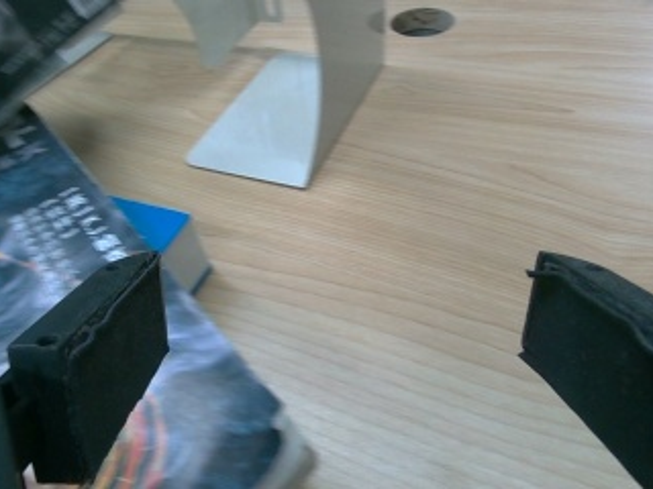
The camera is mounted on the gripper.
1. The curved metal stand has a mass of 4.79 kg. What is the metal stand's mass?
The metal stand's mass is 4.79 kg.
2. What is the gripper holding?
Nothing, it's open
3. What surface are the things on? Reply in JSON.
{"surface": "light wood-grain tabletop"}
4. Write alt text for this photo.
An open black gripper above a light wooden table with books and a curved metal stand.
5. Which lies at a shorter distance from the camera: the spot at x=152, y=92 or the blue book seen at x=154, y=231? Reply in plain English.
The blue book seen at x=154, y=231 sits closer.
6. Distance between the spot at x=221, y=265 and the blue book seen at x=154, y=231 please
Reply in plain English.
Close to 44 mm.
